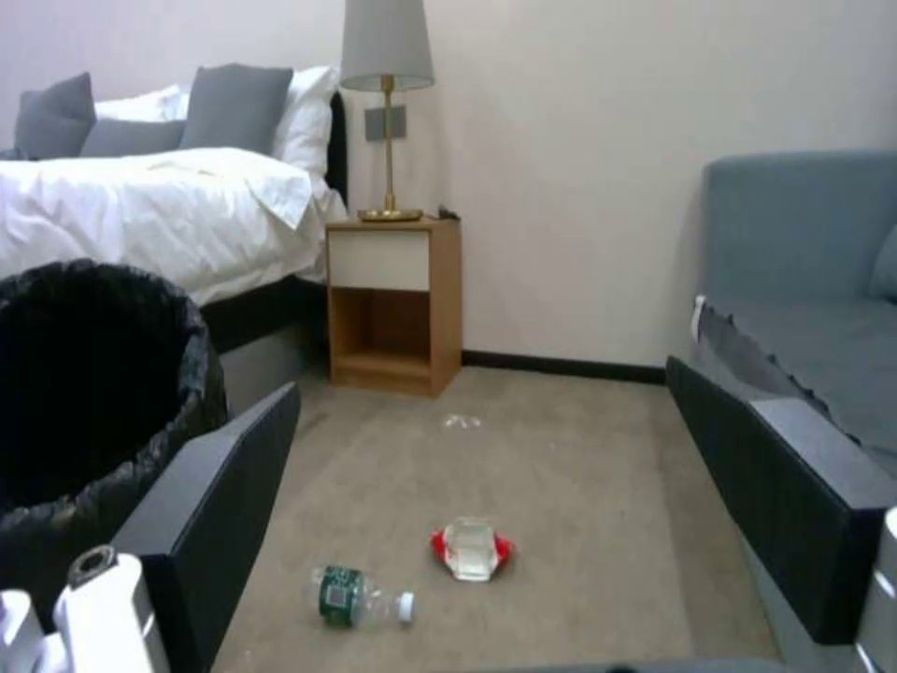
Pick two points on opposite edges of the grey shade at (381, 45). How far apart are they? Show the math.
True size ≈ 27.3 cm
Opposite edges: (343, 45), (429, 45)
Size in the image = 429 - 343 = 86 px
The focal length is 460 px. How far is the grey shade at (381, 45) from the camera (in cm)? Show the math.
Distance from the camera = focal length × true size / size in the image = 460 × 27.3 / 86 = 146.0 cm
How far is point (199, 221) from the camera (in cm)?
111.3
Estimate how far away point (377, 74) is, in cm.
142.3
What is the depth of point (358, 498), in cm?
104.6
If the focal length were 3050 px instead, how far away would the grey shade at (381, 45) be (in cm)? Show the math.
Distance from the camera = focal length × true size / size in the image = 3050 × 27.3 / 86 = 968.2 cm
